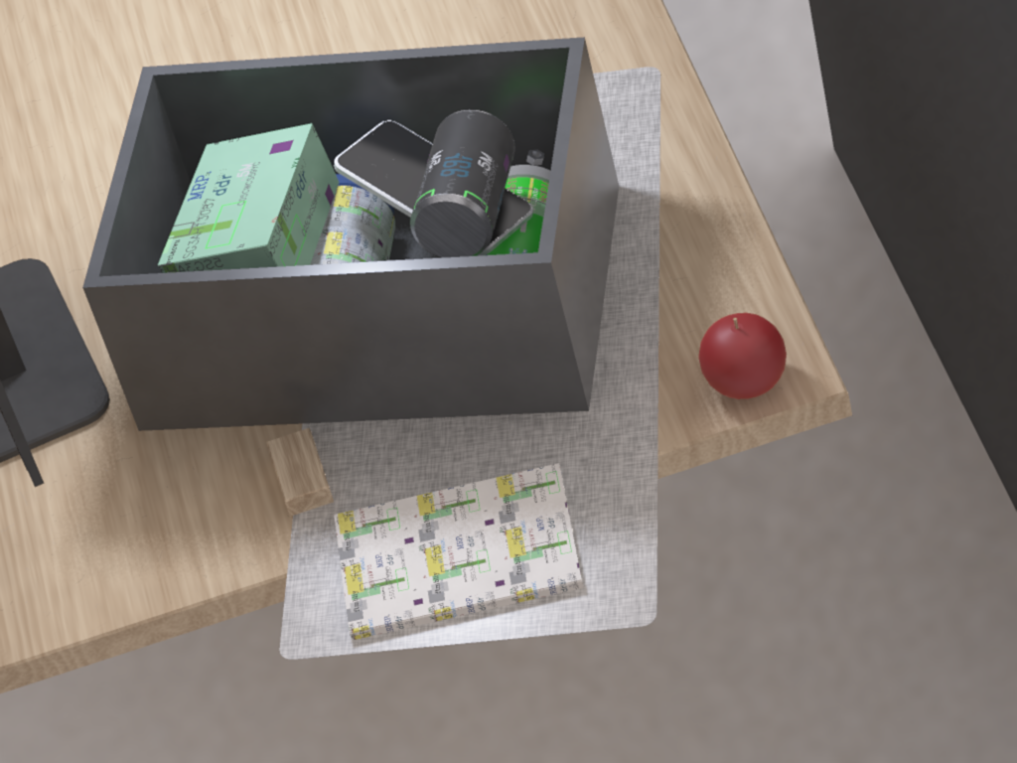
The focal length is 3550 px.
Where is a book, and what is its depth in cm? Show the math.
Location: (457, 551)
Endpoints: (343, 577), (571, 525)
Span in pixels = √((571 - 343)² + (577 - 525)²) = 234 px
True span ≈ 18.3 cm
Distance = focal length × true span / span in pixels = 3550 × 18.3 / 234 = 277.6 cm
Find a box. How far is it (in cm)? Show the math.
Location: (253, 204)
Endpoints: (183, 201), (335, 193)
Span in pixels = √((335 - 183)² + (201 - 193)²) = 152 px
True span ≈ 12.9 cm
Distance = focal length × true span / span in pixels = 3550 × 12.9 / 152 = 301.3 cm
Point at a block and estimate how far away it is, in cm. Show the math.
Location: (300, 472)
Endpoints: (278, 478), (321, 465)
Span in pixels = √((321 - 278)² + (478 - 465)²) = 45 px
True span ≈ 3.6 cm
Distance = focal length × true span / span in pixels = 3550 × 3.6 / 45 = 284.0 cm
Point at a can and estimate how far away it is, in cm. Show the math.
Location: (463, 185)
Endpoints: (424, 174), (502, 195)
Span in pixels = √((502 - 424)² + (195 - 174)²) = 81 px
True span ≈ 6.4 cm
Distance = focal length × true span / span in pixels = 3550 × 6.4 / 81 = 280.5 cm
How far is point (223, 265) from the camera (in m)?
2.84
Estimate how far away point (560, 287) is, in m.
2.77
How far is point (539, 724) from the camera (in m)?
3.85
